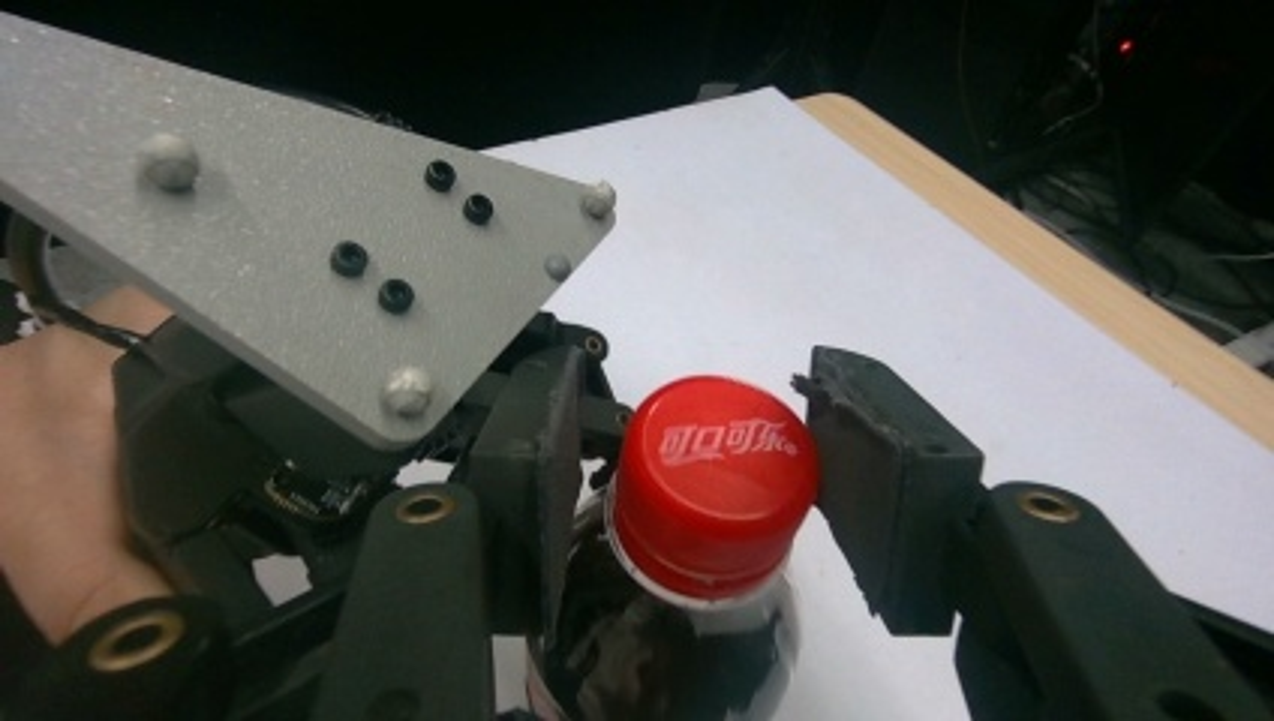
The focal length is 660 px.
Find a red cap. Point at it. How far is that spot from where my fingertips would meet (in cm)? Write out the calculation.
Where the fingertips would meet: pixel (687, 397), depth ≈ 11.2 cm
Red cap: pixel (713, 491), depth ≈ 9.8 cm
Forward = object depth − fingertip depth = 9.8 − 11.2 = -1.4 cm
Right of the fingertips ≈ 0.3 cm
Down from the fingertips ≈ 1.3 cm
Total distance = √(forward² + right² + down²) = √((-1.4)² + 0.3² + 1.3²) = 1.9 cm
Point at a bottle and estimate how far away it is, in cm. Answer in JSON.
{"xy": [671, 647], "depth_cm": 11.3}
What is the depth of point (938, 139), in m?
1.438
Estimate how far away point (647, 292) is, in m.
0.408
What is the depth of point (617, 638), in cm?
12.1
